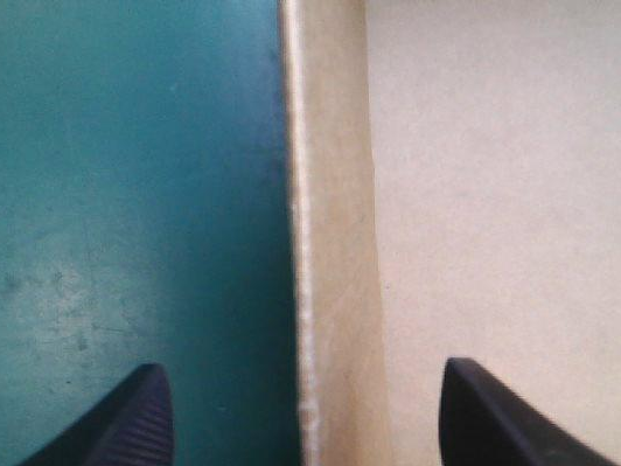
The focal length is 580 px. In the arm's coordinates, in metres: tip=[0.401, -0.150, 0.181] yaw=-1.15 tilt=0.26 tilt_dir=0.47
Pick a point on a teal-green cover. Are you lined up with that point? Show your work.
Teal-green cover: pixel (110, 181)
Spot straight below the gripper: (308, 312)
Error right in the image ≈ -0.070 m
Error up in the image ≈ 0.050 m
Image right, in the arm's axes = (cos(yaw), sin(yaw)) = (cos(-1.15), sin(-1.15)) = (0.408, -0.913)
Image up, in the arm's axes = (-sin(yaw), cos(yaw)) = (0.913, 0.408)
Move = error right · image right + error up · image up = -0.070 · (0.408, -0.913) + 0.050 · (0.913, 0.408) = (0.017, 0.084) m
Goal = tip + move = (0.401, -0.150) + (0.017, 0.084) = (0.418, -0.066) m
Length of the move = √(0.017² + 0.084²) = 0.086 m
Lined up (within 0.02 m)? 0.086 ≥ 0.02, so no
